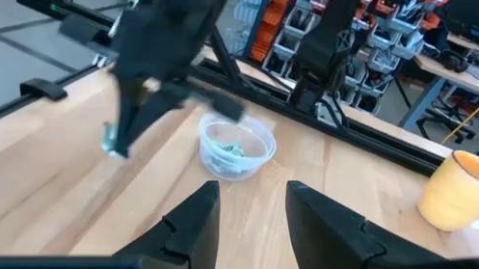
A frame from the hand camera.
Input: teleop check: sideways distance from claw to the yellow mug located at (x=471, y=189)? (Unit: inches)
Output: Something like 12.5 inches to the right.
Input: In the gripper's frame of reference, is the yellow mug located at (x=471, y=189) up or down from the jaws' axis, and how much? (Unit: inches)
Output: Move 5.9 inches down.
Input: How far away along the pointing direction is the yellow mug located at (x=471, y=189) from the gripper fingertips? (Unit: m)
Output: That'd be 0.263 meters.
